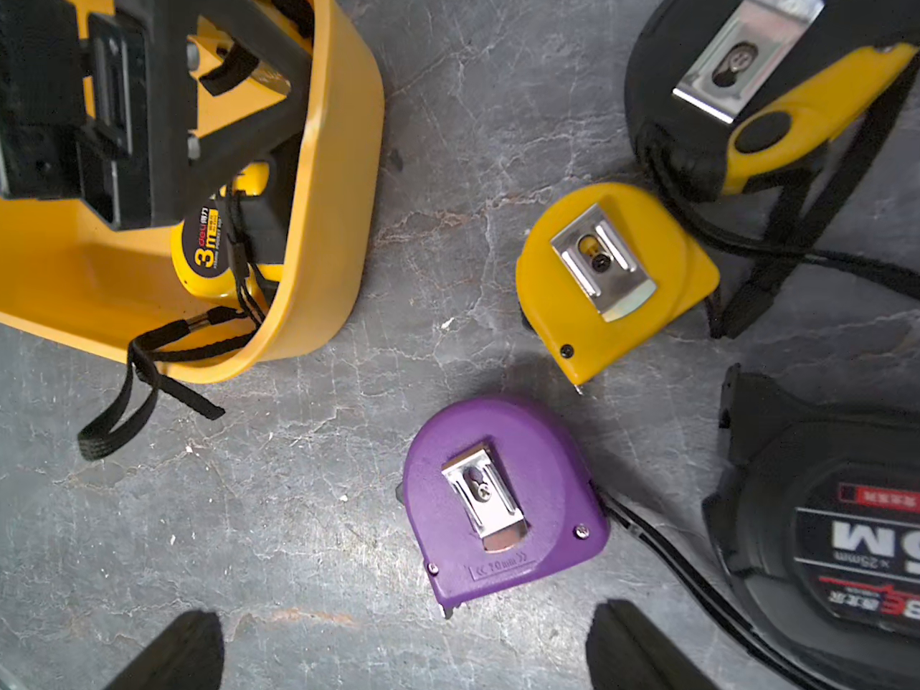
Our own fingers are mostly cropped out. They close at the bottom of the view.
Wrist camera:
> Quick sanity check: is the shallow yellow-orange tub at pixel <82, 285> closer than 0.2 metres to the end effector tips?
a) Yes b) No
b) No
